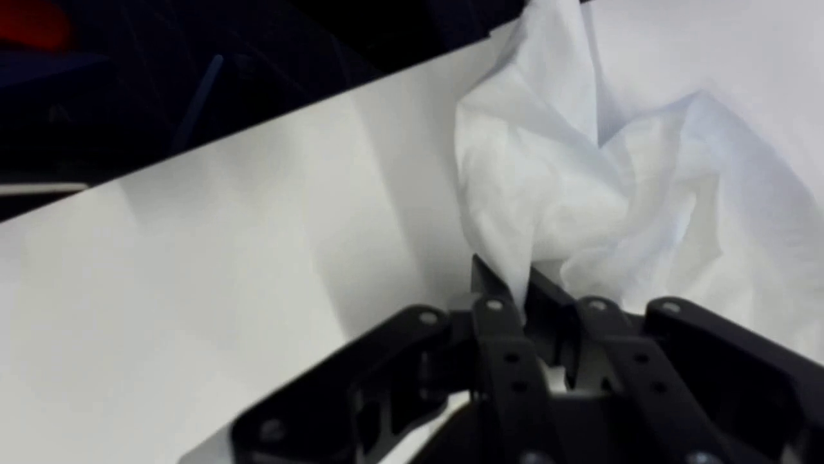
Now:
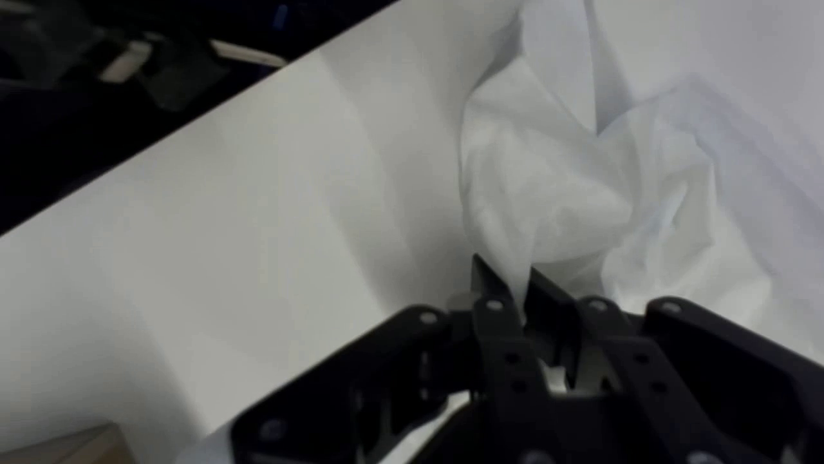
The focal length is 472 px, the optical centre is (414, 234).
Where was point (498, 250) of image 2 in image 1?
moved
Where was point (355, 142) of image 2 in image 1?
[136, 266]
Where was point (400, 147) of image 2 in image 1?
[176, 277]
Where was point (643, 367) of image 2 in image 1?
on the gripper
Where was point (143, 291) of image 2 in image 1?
out of view
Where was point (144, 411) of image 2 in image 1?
out of view
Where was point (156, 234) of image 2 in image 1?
out of view
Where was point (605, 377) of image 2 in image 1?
on the gripper
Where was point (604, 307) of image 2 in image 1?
on the gripper
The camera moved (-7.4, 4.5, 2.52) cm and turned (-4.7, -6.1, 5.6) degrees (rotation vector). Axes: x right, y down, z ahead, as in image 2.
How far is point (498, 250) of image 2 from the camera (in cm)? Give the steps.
Match in image 1: it moved, so can't triangulate
Estimated depth ≈ 15.4 cm
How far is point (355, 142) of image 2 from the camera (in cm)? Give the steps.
Match in image 1: (136, 266)
Lens distortion: small
Without the rotation = (136, 266) rotated by (4.7, 6.1, -5.6) degrees = (203, 250)
Parallax in x = 203 - 355 = -152 px
Pixels from centre = 203 - 414 = -211 px
Depth = (focal length * move right - pixels from centre * move ahead) / parallax = (472 * (-7.4) - (-211) * 2.52) / (-152) = (-3492.8 - (-531.72)) / (-152) = -2961.08 / (-152) = 19.5 cm
